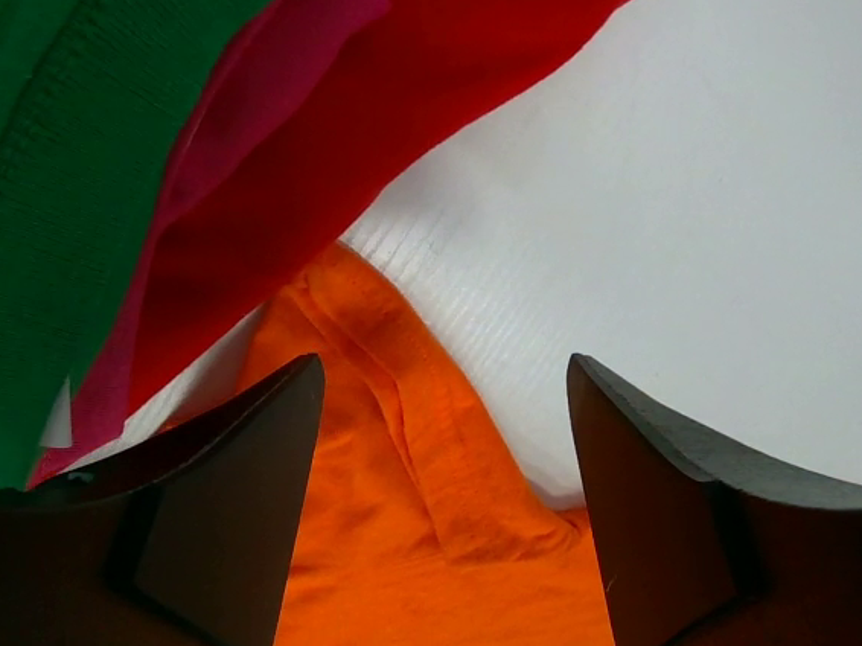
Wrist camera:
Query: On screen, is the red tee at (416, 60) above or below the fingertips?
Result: above
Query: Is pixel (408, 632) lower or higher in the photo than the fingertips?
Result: lower
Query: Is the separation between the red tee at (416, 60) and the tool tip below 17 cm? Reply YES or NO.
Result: YES
